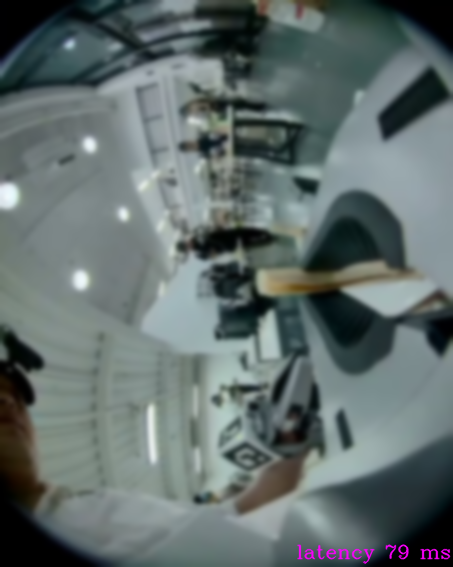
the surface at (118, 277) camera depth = 529 centimeters
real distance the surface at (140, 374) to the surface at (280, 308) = 286 centimeters
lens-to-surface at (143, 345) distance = 220 centimeters
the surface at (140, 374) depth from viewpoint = 218 centimeters
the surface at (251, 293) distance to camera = 235 centimeters
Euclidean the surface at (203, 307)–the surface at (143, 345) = 196 centimeters
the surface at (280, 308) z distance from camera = 221 centimeters
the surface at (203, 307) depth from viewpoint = 392 centimeters
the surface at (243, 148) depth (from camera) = 128 centimeters
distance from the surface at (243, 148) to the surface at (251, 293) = 213 centimeters
